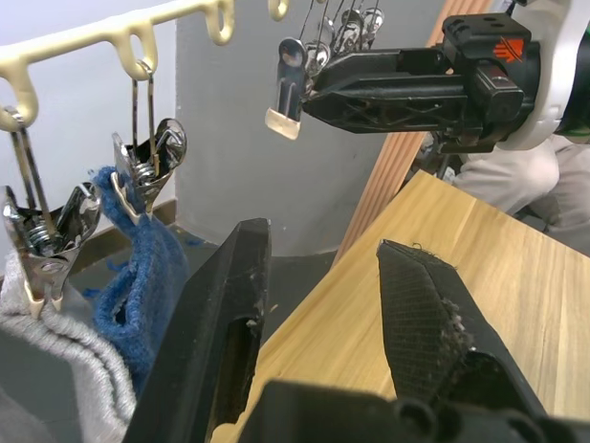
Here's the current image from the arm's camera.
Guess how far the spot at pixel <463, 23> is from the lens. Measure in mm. 161 millimeters
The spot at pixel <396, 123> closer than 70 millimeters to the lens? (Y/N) N
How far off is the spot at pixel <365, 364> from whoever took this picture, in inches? 13.2 inches
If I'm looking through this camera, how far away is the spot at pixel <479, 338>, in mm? 62 millimeters
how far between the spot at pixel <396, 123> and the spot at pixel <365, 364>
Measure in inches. 9.7 inches
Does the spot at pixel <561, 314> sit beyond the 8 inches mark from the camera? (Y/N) Y
